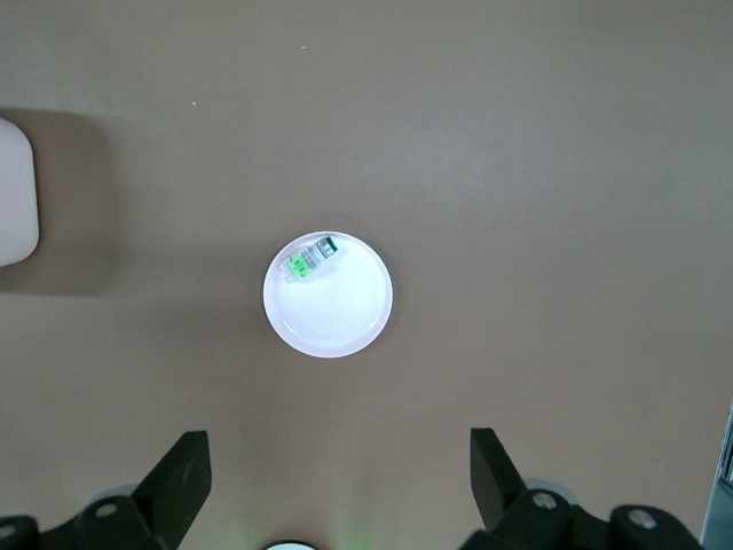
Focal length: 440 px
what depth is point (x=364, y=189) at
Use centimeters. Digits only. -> 62.6
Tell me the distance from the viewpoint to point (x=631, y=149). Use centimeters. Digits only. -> 62.1
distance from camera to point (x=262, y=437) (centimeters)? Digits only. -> 68.9
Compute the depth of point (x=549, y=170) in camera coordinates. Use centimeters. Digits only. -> 62.5
